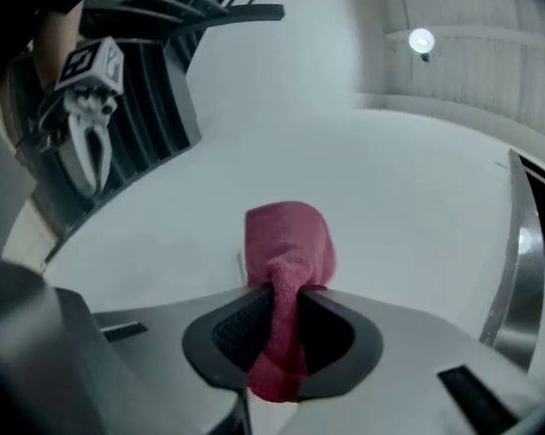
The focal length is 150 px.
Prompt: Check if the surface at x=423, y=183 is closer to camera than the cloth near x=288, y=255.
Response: nope

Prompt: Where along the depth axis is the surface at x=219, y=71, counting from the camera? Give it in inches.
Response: The estimated depth of the surface at x=219, y=71 from the camera is 70.7 inches.

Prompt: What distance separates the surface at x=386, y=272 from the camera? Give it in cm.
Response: The surface at x=386, y=272 sits 16.8 centimetres from the camera.

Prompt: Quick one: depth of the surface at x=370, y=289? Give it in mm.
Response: The surface at x=370, y=289 is at a depth of 160 millimetres.

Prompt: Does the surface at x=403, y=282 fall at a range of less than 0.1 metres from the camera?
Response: nope

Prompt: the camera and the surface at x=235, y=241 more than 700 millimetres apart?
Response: nope

